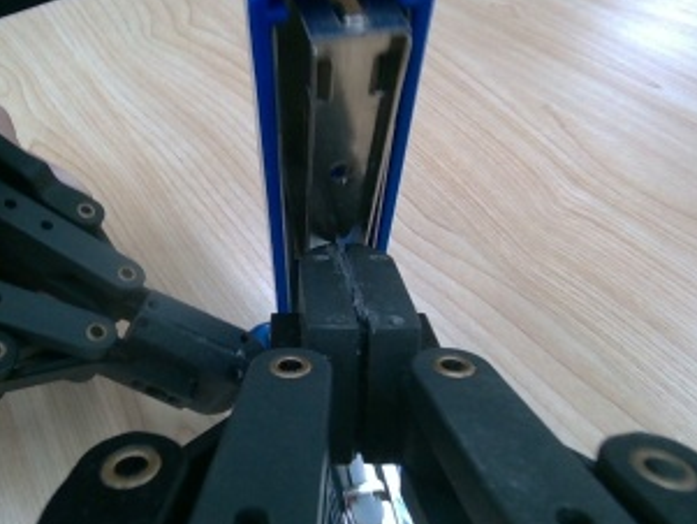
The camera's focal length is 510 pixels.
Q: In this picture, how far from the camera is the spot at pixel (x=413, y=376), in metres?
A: 0.073 m
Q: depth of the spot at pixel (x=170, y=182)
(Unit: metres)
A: 0.229 m
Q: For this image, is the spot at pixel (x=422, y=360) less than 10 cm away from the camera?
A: yes
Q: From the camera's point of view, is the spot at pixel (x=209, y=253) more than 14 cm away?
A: yes
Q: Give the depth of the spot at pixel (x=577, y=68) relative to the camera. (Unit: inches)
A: 11.2 in
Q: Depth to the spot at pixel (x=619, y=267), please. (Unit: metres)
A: 0.205 m
